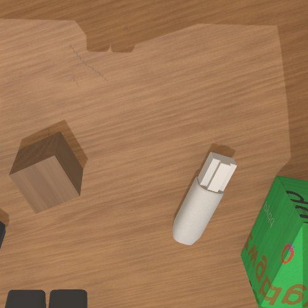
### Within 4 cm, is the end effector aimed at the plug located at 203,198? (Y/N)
N

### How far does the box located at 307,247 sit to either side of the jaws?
right 10.0 cm

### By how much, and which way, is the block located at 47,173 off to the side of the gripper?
left 0.8 cm

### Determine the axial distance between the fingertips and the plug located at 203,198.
10.1 cm

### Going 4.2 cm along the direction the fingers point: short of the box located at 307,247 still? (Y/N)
Y

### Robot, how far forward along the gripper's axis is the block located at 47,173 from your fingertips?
9.4 cm

